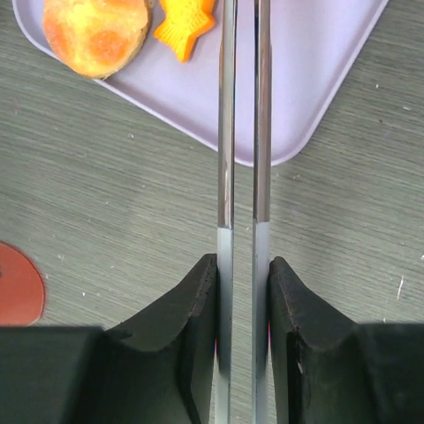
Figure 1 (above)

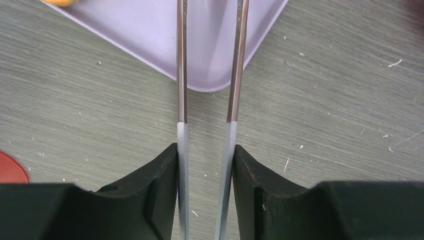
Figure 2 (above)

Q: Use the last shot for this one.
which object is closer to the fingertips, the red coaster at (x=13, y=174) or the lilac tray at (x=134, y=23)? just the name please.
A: The lilac tray.
